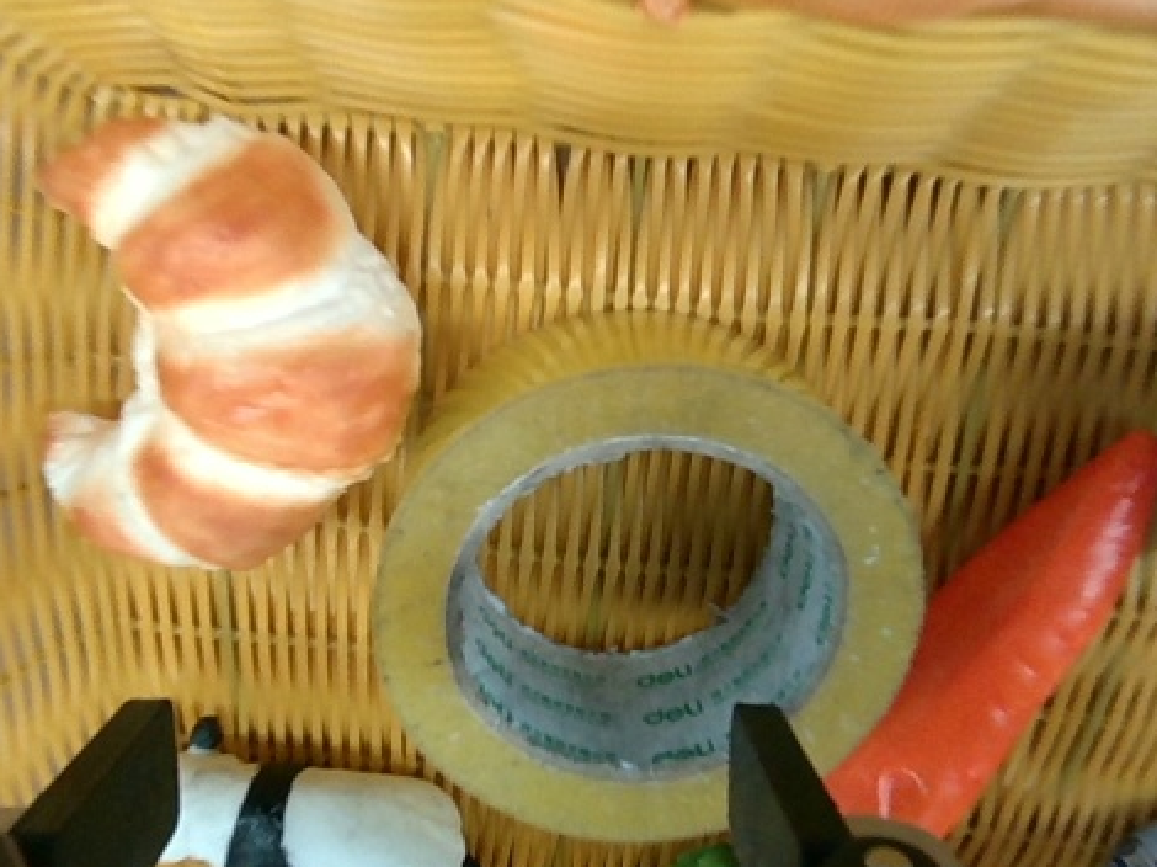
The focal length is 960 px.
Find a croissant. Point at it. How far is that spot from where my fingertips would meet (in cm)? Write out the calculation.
Where the fingertips would meet: at (452, 760), depth ≈ 16.4 cm
Croissant: at (276, 338), depth ≈ 18.0 cm
Ahead = object depth − fingertip depth = 18.0 − 16.4 = 1.6 cm
Right of the fingertips ≈ -3.4 cm
Down from the fingertips ≈ -7.4 cm
Total distance = √(ahead² + right² + down²) = √(1.6² + (-3.4)² + (-7.4)²) = 8.3 cm
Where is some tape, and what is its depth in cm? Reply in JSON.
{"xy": [589, 745], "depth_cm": 21.8}
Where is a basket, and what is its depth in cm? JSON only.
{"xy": [961, 173], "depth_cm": 21.0}
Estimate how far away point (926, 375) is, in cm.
22.8
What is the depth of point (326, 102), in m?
0.208
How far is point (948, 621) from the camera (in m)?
0.227
